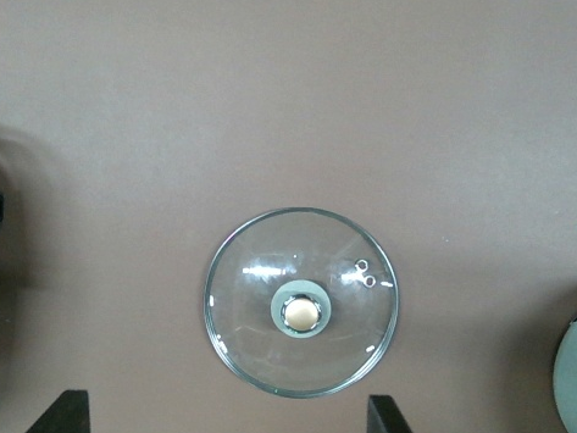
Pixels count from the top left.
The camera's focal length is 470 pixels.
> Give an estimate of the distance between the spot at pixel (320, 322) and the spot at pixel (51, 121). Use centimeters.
Around 41.1 centimeters, point to point.
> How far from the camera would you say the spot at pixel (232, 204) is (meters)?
About 0.583 meters.
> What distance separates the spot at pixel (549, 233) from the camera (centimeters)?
Looks like 58.8 centimeters.
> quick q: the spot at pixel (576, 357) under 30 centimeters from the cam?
No
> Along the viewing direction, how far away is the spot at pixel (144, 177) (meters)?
Estimated at 0.580 meters.
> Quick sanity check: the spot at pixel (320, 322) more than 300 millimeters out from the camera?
Yes
